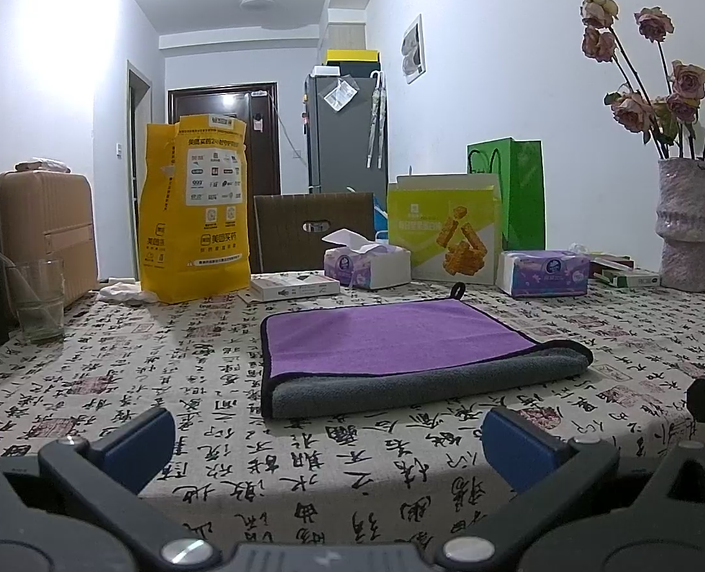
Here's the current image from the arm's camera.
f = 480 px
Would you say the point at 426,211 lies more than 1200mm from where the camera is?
No
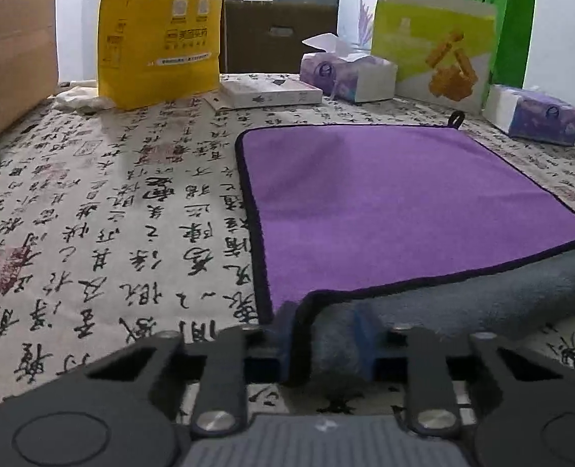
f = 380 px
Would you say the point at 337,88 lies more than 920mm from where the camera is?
No
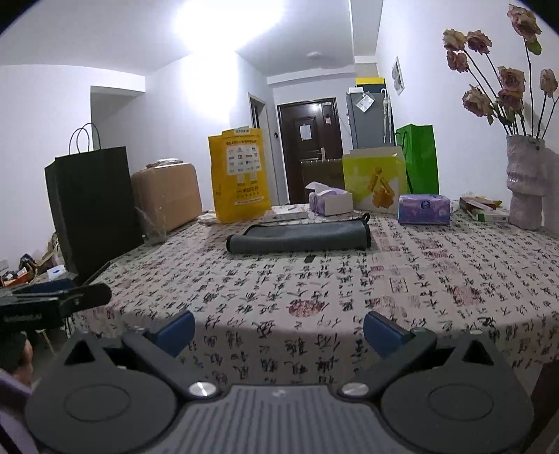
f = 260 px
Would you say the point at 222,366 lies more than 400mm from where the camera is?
No
